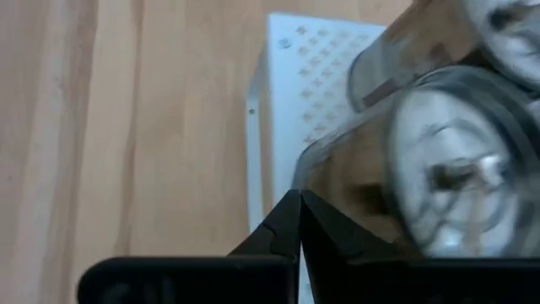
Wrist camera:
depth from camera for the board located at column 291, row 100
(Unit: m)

0.174

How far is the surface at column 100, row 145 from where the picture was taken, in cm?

26.9

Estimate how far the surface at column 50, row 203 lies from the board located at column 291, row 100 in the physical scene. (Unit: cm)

24.2

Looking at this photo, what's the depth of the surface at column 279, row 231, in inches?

2.7

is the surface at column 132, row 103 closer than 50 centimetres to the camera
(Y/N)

Y

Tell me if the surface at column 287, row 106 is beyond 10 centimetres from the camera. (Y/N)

Y

